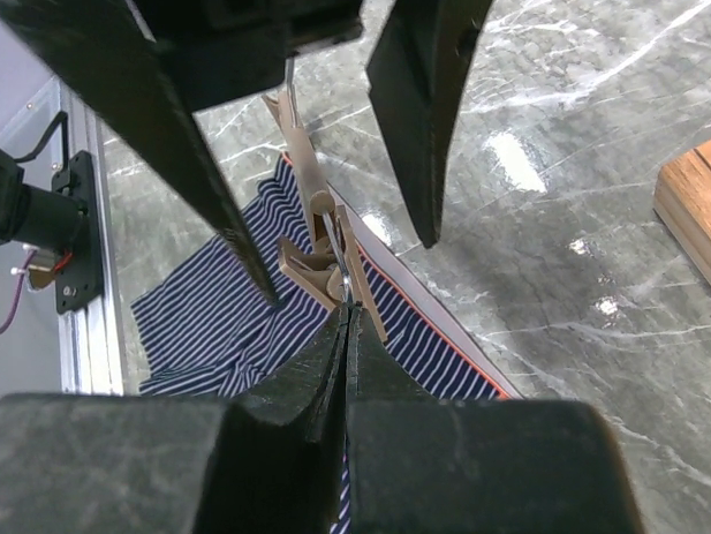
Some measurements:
> Identify whichever of the point at <201, 243> and the point at <88, 59> lies farther from the camera.
A) the point at <201, 243> B) the point at <88, 59>
A
> Which of the point at <271, 307> and the point at <122, 326> is the camera farther from?
A) the point at <271, 307> B) the point at <122, 326>
B
> Is the point at <553, 180> or is the point at <98, 137> the farther one from the camera?
A) the point at <98, 137> B) the point at <553, 180>
A
> For this image, determine the depth of the point at <626, 460>.
A) 47 centimetres B) 23 centimetres C) 69 centimetres D) 33 centimetres
B
> The point at <201, 243> is how far from the point at <626, 460>?
A) 164 centimetres B) 347 centimetres C) 37 centimetres D) 77 centimetres
C
